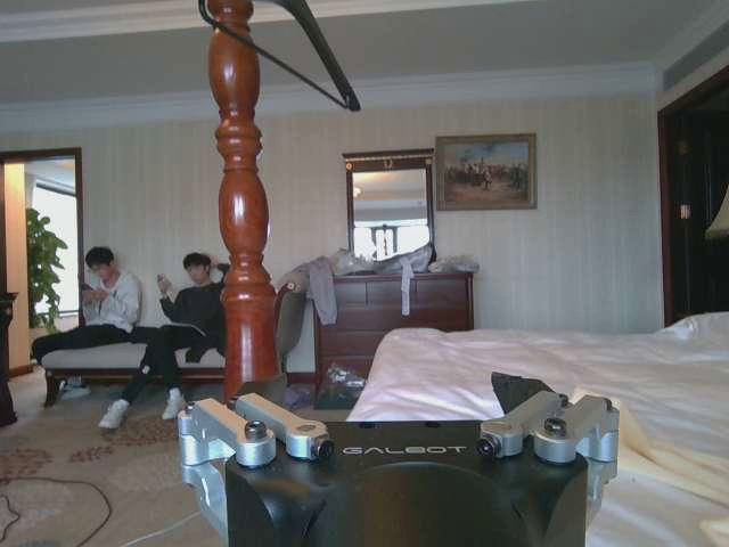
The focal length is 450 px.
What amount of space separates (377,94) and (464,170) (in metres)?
0.972

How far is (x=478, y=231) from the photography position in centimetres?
367.8

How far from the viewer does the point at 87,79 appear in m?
3.530

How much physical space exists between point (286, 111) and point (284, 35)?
833 millimetres

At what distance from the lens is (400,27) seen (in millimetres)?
2970

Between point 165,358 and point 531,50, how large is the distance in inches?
134.90

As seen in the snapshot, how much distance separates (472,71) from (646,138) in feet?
4.907

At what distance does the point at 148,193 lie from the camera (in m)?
3.913

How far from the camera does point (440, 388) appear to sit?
831mm

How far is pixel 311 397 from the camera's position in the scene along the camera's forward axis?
10.158 feet

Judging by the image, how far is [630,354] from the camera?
3.939 feet

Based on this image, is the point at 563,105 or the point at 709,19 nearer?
the point at 709,19

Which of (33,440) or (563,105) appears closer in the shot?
(33,440)

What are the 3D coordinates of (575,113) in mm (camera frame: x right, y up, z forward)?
(1689, 1346, 3618)

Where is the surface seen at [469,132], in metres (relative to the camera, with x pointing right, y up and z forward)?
(0.842, 1.206, 3.689)

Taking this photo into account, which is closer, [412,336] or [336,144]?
[412,336]

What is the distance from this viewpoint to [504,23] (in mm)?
2948
